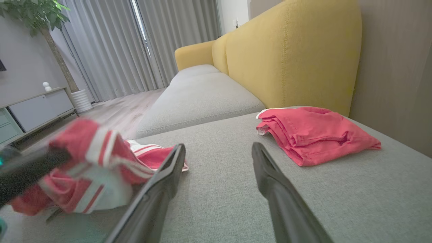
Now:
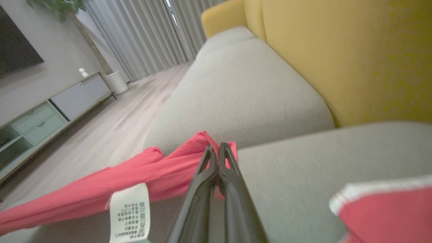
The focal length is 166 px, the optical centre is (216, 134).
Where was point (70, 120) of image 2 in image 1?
[26, 132]
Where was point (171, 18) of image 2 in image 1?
[146, 50]
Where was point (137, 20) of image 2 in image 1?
[112, 47]
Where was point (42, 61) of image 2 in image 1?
[4, 69]
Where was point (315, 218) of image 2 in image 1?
[251, 127]
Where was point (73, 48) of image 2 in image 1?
[40, 62]
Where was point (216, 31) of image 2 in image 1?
[186, 66]
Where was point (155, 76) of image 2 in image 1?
[123, 98]
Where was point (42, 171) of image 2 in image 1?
out of view
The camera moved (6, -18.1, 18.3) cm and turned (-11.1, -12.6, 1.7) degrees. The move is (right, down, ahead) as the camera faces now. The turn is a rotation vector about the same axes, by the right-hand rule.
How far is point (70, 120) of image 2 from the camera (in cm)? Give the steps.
Match in image 1: (26, 132)
Lens distortion: too large to triangulate
Estimated depth ~ 195.4 cm
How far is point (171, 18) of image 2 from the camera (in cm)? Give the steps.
Match in image 1: (146, 50)
Lens distortion: small
Corrected for the turn = (146, 50) rotated by (11.1, 12.6, -1.7) degrees = (177, 15)
Parallax in x = 177 - 171 = 6 px, too small to triangulate
Estimated depth ~ 292.9 cm
